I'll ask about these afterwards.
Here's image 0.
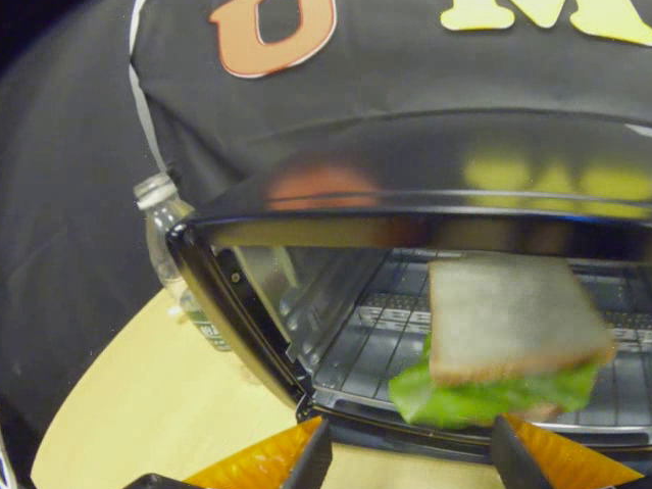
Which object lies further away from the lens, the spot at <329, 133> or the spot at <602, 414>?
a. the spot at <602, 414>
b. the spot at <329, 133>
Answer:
b. the spot at <329, 133>
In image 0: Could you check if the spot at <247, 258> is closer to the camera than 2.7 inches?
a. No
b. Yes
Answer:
a. No
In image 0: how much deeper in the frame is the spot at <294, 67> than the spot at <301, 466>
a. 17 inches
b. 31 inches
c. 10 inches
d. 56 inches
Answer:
a. 17 inches
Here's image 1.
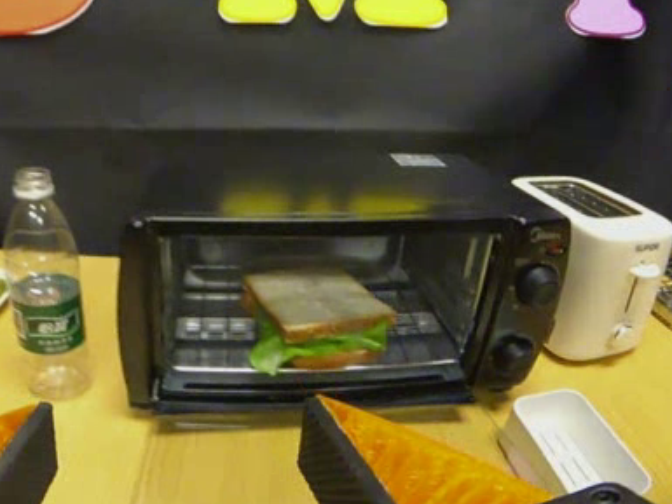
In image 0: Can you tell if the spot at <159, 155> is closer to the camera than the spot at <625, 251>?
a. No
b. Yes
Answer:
a. No
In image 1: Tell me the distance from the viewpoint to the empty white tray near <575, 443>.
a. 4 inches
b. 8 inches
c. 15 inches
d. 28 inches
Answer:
c. 15 inches
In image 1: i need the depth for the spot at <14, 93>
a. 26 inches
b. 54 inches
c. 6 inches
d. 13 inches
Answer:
a. 26 inches
